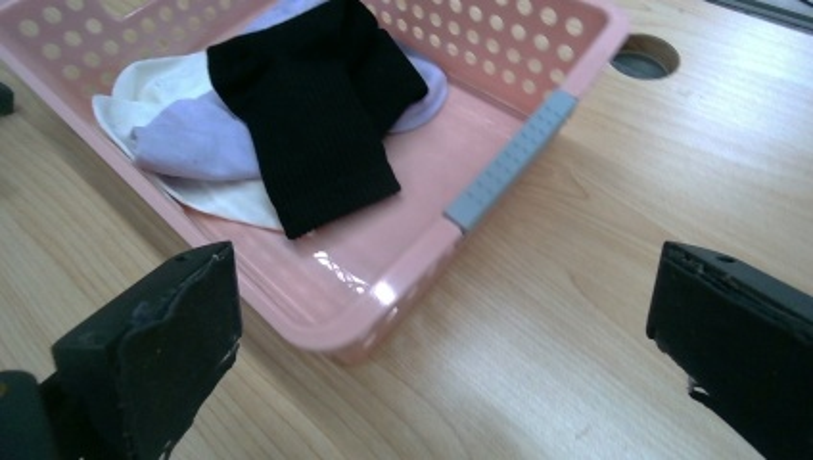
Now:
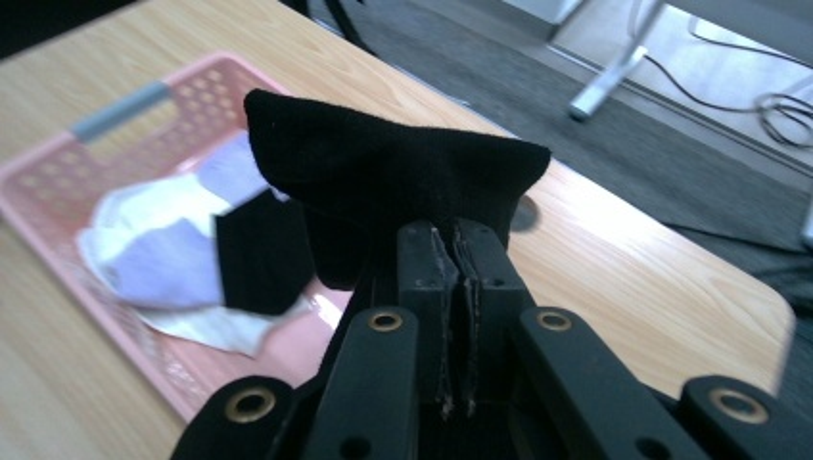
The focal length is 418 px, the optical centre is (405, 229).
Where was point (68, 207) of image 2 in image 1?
[83, 76]
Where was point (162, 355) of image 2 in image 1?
[200, 234]
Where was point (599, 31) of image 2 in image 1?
out of view
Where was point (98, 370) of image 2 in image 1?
[124, 258]
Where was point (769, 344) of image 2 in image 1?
out of view
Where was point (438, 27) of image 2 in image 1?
out of view
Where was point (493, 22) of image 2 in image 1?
out of view
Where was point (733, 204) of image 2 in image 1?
out of view
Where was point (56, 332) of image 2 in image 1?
[78, 218]
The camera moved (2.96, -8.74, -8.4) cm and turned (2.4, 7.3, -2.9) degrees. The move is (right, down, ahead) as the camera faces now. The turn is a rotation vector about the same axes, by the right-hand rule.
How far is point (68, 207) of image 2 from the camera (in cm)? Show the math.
In image 1: (83, 76)
Lens distortion: small
Without the rotation = (83, 76) rotated by (-2.4, -7.3, 2.9) degrees = (4, 60)
Shift in y = 60 - 207 = -147 px
Pixels from centre = 60 - 229 = -169 px
Depth = (focal length * move down - pixels from centre * move ahead) / shift = (418 * (-8.74) - (-169) * (-8.4)) / (-147) = (-3653.32 - 1419.6) / (-147) = -5072.92 / (-147) = 34.5 cm
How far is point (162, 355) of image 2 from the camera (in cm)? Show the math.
In image 1: (200, 234)
Lens distortion: small
Without the rotation = (200, 234) rotated by (-2.4, -7.3, 2.9) degrees = (128, 240)
Shift in y = 240 - 355 = -115 px
Pixels from centre = 240 - 229 = 11 px
Depth = (focal length * move down - pixels from centre * move ahead) / shift = (418 * (-8.74) - 11 * (-8.4)) / (-115) = (-3653.32 - (-92.4)) / (-115) = -3560.92 / (-115) = 31.0 cm
